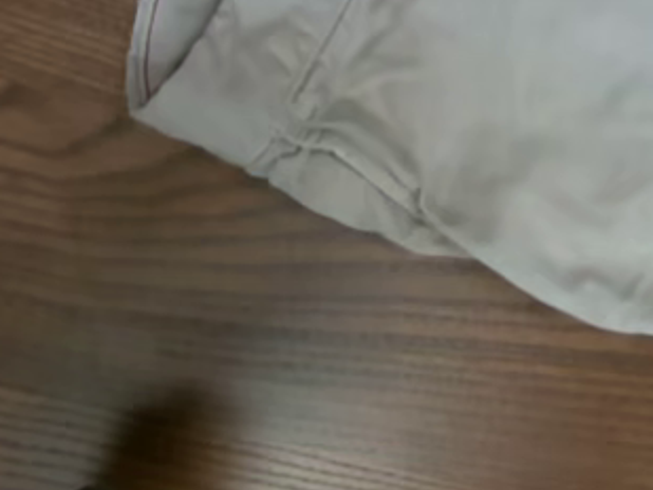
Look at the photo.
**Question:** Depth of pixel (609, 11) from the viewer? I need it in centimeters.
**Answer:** 25.6cm

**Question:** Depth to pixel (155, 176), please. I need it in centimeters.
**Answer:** 27.9cm

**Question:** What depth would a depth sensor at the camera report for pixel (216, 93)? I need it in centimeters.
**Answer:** 25.0cm

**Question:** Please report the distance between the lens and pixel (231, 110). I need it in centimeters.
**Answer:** 25.0cm

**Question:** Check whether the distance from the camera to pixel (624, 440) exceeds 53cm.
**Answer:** no

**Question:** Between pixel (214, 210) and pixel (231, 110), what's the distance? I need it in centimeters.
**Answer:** 4.8cm

